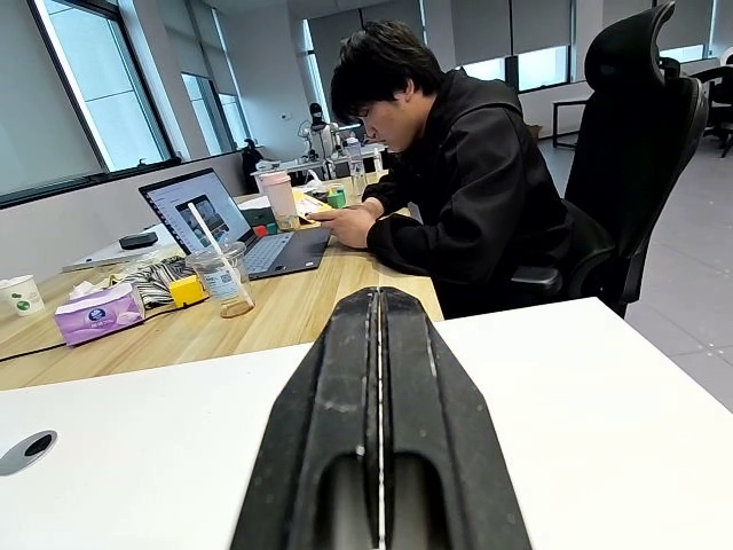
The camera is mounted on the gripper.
Would you mind estimating how wide the tissue box seen at (x=100, y=314) is? A rough figure will do. Say it as you would aloud.

eighty-four millimetres

How far does the laptop seen at (x=286, y=252) lie from the point of view of this shot? A rough figure will do. Say it as you would aloud.

nine hundred twenty-three millimetres

If I'm looking through this camera, how far away is the tissue box seen at (x=100, y=314)? A rough figure will do. Say it as you would aloud.

six hundred thirty-nine millimetres

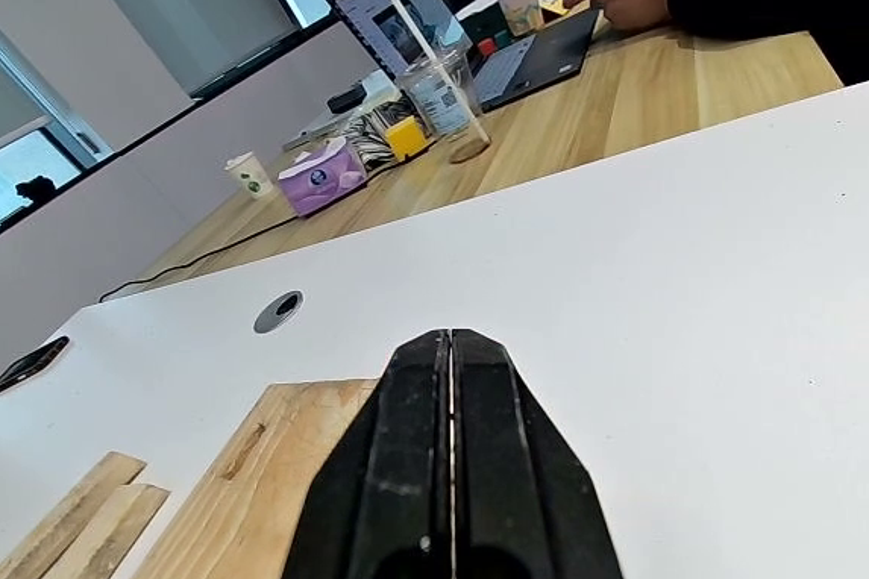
How far does the laptop seen at (x=392, y=44) lie from the point of view of this shot? A rough figure will do. Say it as you would aloud.

seven hundred eighty-two millimetres

If I'm looking through this camera, how far away is the tissue box seen at (x=323, y=176)? A rough figure will do. Say it as you would aloud.

seven hundred fourteen millimetres

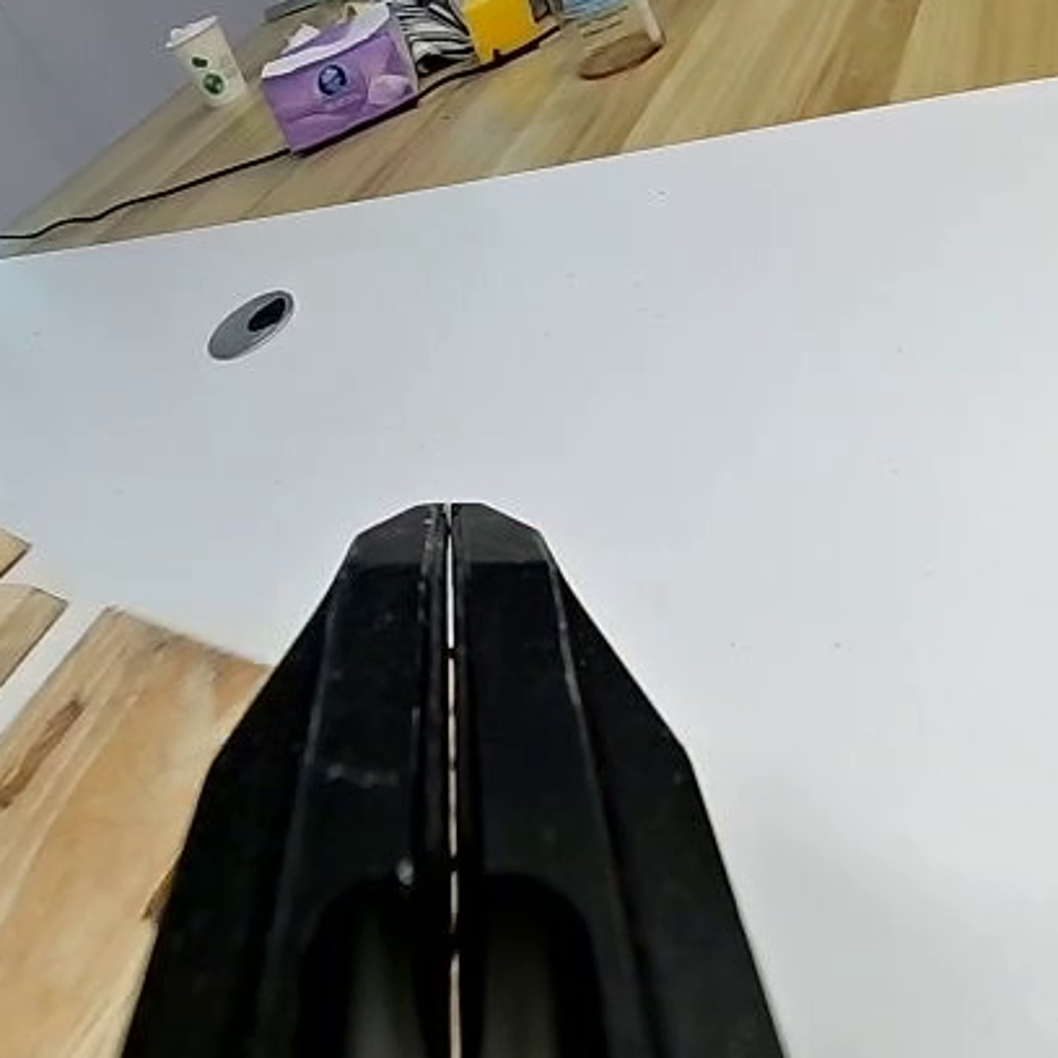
How far does the tissue box seen at (x=343, y=76) lie from the point of view of this shot? A rough figure will do. Say it as you would aloud.

six hundred fifty-four millimetres

